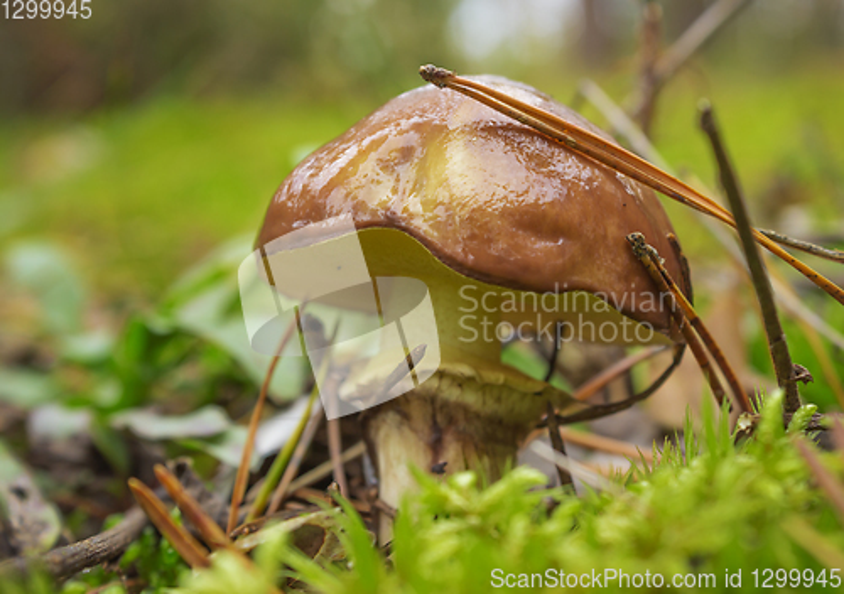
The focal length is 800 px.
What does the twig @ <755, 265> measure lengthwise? approx. 0.043 metres
